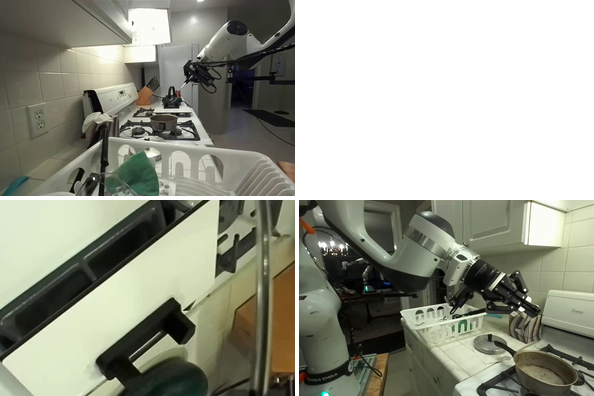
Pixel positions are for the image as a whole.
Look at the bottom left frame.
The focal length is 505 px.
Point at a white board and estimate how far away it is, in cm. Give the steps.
Location: (123, 306)
Opposite edges: (28, 389), (217, 242)
Apparent size = √((217 − 28)² + (389 − 242)²) = 239 px
Actual size ≈ 30.7 cm
Distance from the camera = focal length × actual size ÷ apparent size = 505 × 30.7 ÷ 239 = 64.9 cm
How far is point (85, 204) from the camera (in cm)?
48.6
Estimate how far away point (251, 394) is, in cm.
16.2
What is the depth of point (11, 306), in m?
0.51
